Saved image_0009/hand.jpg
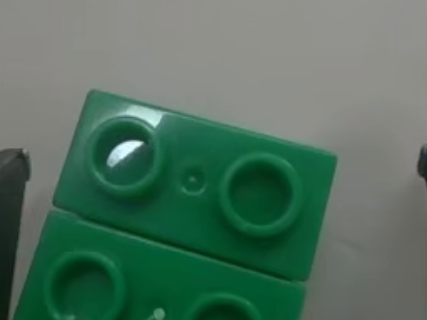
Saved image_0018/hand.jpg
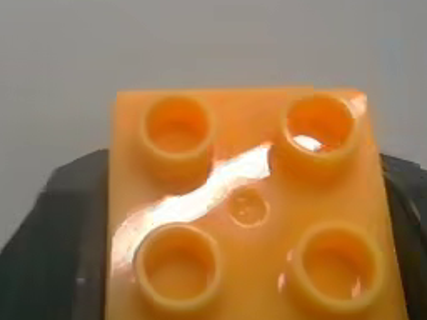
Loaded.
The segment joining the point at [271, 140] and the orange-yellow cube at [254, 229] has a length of 0.012 meters.
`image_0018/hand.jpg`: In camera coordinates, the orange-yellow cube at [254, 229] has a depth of 0.077 meters.
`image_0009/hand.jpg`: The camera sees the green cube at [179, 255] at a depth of 0.089 meters.
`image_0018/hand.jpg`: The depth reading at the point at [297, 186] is 0.079 meters.
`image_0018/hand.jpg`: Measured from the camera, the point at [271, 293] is 0.073 meters away.
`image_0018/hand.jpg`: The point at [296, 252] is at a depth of 0.072 meters.
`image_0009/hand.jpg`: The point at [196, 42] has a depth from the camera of 0.120 meters.
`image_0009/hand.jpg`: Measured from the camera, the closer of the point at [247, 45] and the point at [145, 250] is the point at [145, 250].
